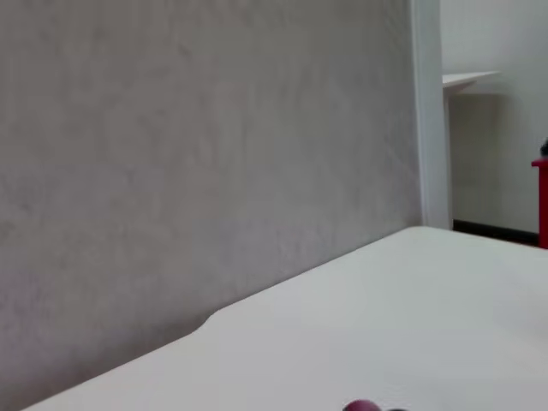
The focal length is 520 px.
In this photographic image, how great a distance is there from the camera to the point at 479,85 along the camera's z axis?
6.184ft

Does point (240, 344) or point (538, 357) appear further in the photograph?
point (240, 344)

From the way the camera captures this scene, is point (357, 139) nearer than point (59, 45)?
No

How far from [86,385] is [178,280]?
0.488 ft

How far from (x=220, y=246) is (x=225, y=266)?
2.8 centimetres

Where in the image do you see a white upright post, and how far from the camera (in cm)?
(430, 112), 83.8 cm

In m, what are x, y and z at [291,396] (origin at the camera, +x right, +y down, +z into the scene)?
(0.021, 0.169, 0.468)

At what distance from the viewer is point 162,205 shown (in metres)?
0.587

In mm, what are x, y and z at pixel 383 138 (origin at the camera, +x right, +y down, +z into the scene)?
(171, -104, 780)

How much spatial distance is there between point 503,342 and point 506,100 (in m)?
1.543

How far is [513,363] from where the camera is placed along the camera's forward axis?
1.540ft

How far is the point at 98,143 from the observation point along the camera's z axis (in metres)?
0.537

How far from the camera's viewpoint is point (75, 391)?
0.518 metres

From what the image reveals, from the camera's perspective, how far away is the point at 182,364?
543mm

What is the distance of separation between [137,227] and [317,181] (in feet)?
0.855

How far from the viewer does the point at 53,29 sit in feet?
1.638

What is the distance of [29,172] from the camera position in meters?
0.503

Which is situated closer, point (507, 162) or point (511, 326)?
point (511, 326)
